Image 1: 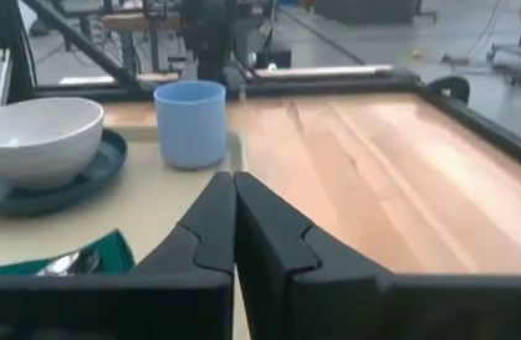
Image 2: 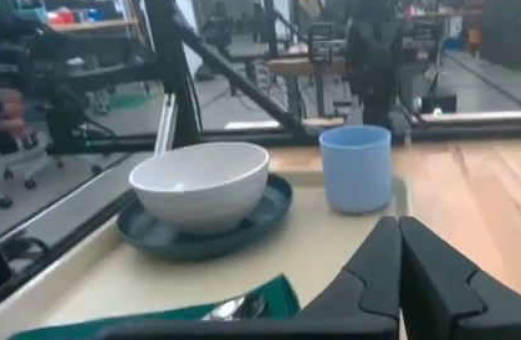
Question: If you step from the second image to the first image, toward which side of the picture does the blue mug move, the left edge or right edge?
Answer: left edge

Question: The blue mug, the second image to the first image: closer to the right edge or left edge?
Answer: left edge

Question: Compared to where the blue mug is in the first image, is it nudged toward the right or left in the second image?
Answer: right

